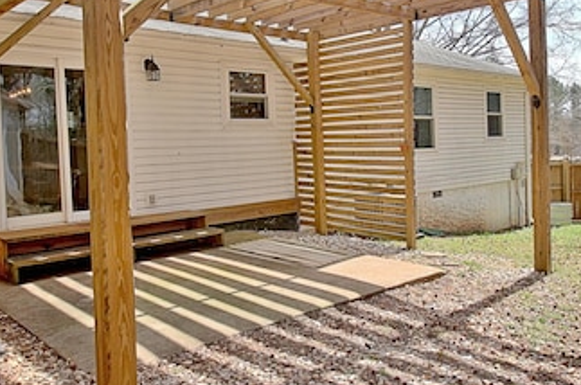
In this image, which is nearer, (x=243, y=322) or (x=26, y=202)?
(x=243, y=322)

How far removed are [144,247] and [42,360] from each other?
276 centimetres

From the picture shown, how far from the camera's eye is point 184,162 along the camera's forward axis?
24.7 ft

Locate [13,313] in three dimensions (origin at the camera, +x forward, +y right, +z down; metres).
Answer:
(4.34, -2.17, 0.94)

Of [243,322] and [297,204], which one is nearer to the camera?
[243,322]

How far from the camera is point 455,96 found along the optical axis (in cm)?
1193

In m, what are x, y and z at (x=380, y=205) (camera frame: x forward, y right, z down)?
(7.15, 1.22, 0.16)

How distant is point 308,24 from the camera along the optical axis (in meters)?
7.20

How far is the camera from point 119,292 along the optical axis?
254cm

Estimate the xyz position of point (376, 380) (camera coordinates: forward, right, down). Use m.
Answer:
(3.09, 0.50, 1.06)

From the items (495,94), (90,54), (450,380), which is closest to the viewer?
(90,54)

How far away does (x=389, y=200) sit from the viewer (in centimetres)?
698

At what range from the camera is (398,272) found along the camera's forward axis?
534 centimetres

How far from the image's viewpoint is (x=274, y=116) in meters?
8.56

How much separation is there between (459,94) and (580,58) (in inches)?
535

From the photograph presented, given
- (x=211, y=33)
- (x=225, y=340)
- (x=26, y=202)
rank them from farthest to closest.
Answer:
(x=211, y=33) > (x=26, y=202) > (x=225, y=340)

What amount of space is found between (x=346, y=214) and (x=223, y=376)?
473cm

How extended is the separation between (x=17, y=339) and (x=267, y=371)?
1.88m

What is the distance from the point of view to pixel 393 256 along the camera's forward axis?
6286 mm

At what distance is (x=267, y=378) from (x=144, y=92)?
4947mm

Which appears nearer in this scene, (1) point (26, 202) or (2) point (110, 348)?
(2) point (110, 348)

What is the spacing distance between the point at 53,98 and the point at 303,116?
3634 mm

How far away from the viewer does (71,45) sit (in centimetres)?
638
